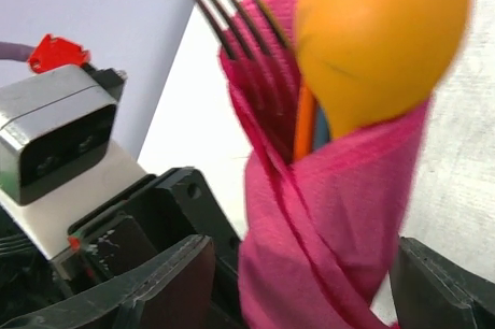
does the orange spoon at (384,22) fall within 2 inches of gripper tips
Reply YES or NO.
NO

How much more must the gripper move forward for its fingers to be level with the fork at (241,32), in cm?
2.4 centimeters more.

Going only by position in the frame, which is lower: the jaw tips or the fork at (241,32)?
In the frame, the jaw tips appear lower than the fork at (241,32).

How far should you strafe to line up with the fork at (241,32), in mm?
13 millimeters to the left.

